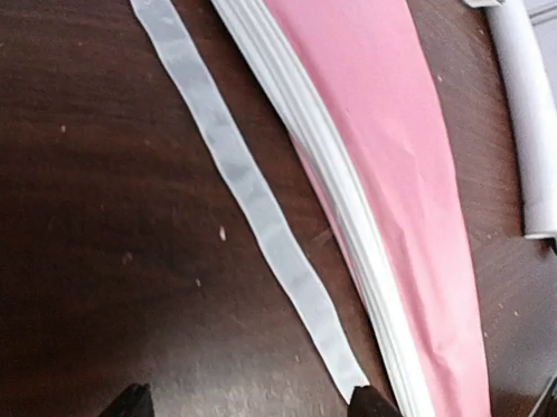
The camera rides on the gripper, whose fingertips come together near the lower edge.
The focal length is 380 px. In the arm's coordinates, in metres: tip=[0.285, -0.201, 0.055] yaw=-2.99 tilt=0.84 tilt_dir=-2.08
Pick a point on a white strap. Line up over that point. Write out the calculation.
White strap: pixel (152, 5)
Spot straight below the gripper: (182, 374)
Offset right in the picture ≈ -0.025 m
Offset up in the picture ≈ 0.146 m
Picture right, in the arm's axes = (cos(yaw), sin(yaw)) = (cos(-2.99), sin(-2.99)) = (-0.989, -0.151)
Picture up, in the arm's axes = (-sin(yaw), cos(yaw)) = (0.151, -0.989)
Move = offset right × picture right + offset up × picture up = -0.025 × (-0.989, -0.151) + 0.146 × (0.151, -0.989) = (0.047, -0.141) m
Target = tip + move = (0.285, -0.201) + (0.047, -0.141) = (0.332, -0.342) m
Length of the move = √(0.047² + (-0.141)²) = 0.149 m
Already lined up (within 0.02 m)? 0.149 ≥ 0.02, so no
